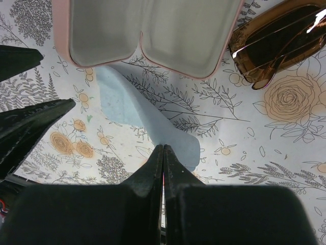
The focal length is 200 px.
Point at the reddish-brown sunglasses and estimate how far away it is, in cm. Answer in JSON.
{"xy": [277, 43], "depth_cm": 14.1}
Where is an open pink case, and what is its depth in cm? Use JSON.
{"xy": [148, 30], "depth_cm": 17.6}
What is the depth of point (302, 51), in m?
0.141
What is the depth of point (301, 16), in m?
0.134
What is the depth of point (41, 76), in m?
0.242
